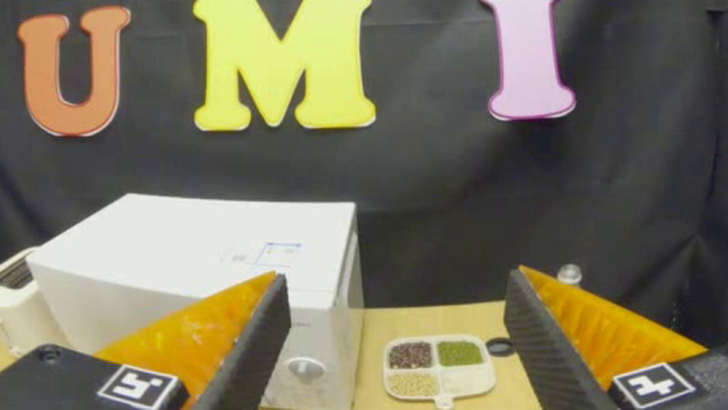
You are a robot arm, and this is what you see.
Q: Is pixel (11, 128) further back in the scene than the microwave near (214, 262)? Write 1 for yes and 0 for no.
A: 1
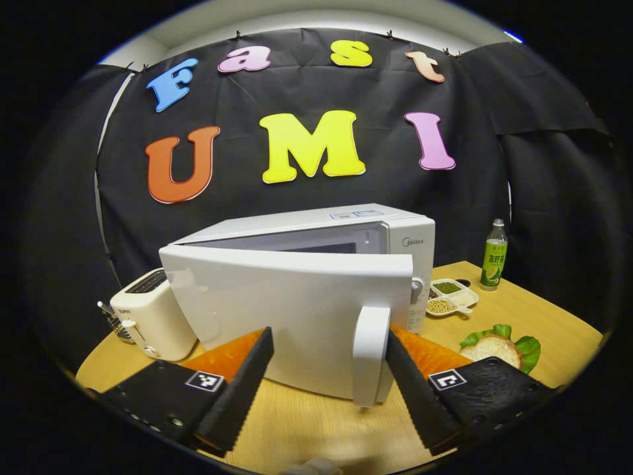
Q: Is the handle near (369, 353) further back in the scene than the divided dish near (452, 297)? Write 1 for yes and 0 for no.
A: 0
